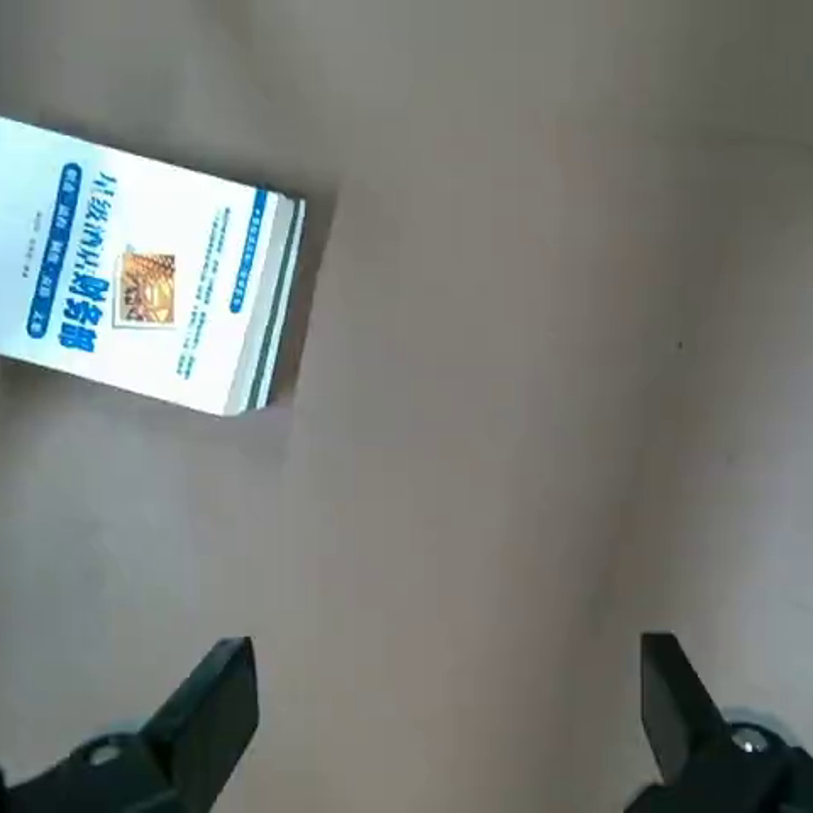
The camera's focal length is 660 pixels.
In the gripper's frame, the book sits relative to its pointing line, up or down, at 4.7 in up.
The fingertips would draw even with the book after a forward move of 13.2 in.
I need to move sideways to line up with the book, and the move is 10.3 in left.
